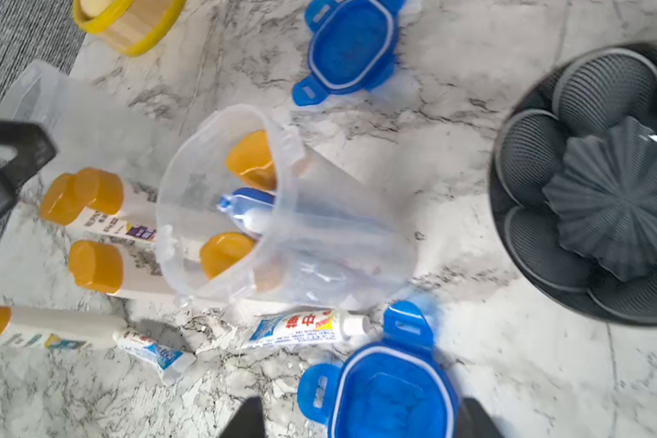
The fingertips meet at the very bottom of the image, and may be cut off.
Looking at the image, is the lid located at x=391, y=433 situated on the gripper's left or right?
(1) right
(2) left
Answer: (1) right
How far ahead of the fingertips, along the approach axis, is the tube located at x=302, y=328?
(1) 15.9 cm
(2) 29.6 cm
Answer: (1) 15.9 cm
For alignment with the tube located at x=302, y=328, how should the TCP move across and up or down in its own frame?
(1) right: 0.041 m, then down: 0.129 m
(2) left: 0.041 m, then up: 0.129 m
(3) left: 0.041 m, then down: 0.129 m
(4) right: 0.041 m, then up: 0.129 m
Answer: (3) left: 0.041 m, then down: 0.129 m
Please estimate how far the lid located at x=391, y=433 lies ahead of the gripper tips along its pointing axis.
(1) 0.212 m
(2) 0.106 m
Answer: (2) 0.106 m
